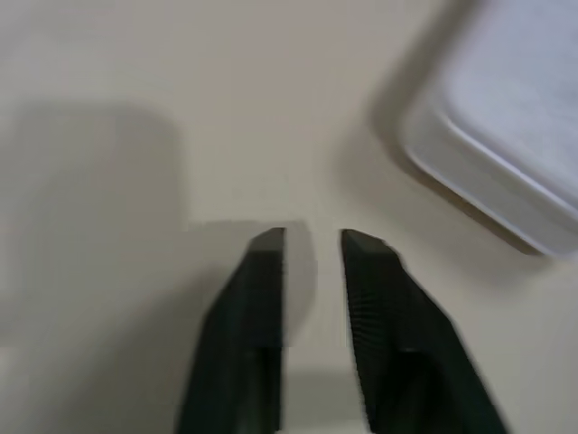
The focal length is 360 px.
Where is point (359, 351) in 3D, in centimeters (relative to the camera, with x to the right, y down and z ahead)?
(1.6, 2.9, 7.9)

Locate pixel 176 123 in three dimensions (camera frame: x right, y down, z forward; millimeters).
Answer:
(-43, -36, 136)

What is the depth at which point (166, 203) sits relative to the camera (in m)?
0.124

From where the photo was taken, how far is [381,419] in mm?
71

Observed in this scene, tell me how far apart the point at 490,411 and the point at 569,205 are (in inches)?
3.47

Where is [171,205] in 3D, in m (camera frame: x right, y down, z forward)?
(-0.041, -0.004, 0.124)

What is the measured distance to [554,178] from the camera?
0.111 m

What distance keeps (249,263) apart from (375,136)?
0.093 m

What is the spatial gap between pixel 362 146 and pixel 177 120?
0.241 ft

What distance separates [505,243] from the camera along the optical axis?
137 millimetres

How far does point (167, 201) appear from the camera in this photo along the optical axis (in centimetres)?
12.4

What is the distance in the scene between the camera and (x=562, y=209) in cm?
11.6

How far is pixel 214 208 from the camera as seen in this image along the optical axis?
12.6 cm

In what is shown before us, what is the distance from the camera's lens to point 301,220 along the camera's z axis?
0.127 m

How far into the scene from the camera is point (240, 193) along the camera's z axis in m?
0.129
